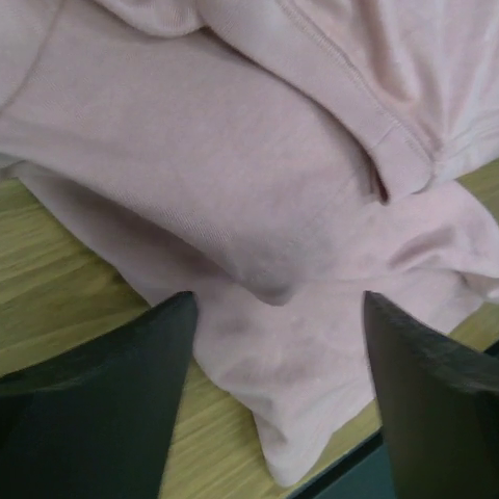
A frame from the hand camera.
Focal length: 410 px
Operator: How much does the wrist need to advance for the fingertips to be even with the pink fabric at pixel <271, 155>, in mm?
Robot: Approx. 42 millimeters.
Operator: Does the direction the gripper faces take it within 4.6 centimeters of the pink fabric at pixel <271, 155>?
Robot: Yes.
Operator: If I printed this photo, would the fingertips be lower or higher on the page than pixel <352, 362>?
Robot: Higher.
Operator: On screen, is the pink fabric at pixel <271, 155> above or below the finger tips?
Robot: Above.
